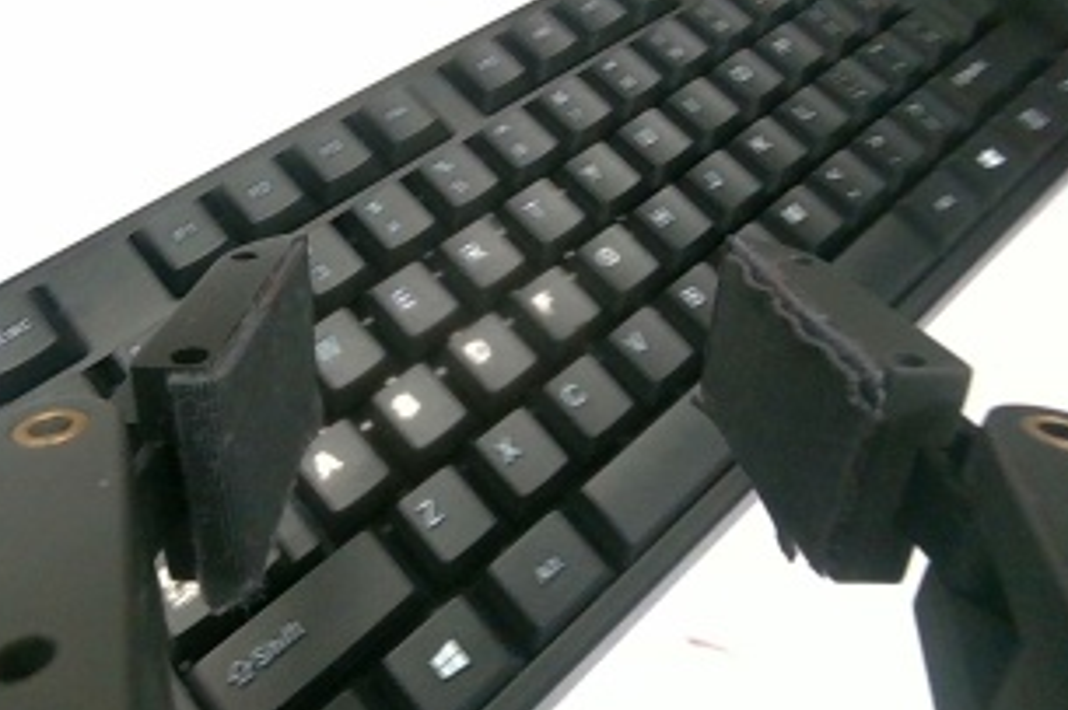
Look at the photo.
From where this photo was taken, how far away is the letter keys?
15.2 cm

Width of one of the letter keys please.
1.3 cm

